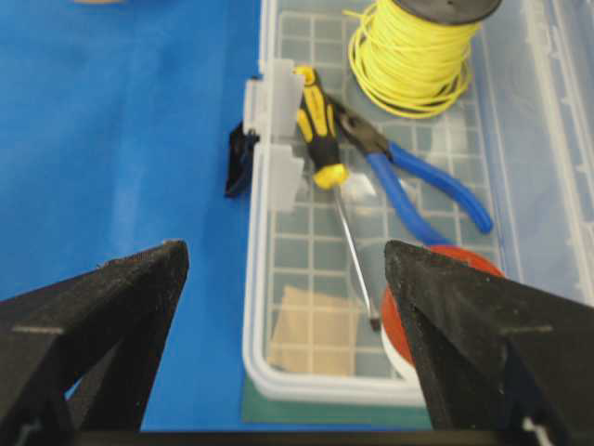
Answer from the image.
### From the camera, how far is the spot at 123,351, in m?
Estimated at 0.125 metres.

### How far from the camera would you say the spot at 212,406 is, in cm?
The depth is 35.1 centimetres.

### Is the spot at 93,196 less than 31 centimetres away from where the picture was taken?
no

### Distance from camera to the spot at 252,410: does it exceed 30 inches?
no

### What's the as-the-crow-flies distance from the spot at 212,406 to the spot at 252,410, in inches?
They're about 0.9 inches apart.

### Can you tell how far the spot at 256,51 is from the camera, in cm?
Looks like 46.9 centimetres.

